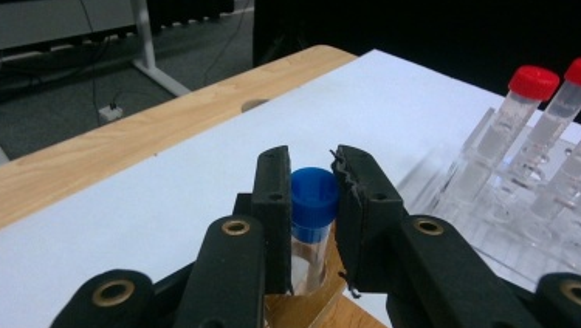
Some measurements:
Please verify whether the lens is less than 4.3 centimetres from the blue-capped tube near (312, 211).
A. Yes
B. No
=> B
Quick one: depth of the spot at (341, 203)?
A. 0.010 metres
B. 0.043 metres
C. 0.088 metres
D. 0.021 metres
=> C
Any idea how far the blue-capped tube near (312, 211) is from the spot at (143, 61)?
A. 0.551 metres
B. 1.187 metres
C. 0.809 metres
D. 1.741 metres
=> D
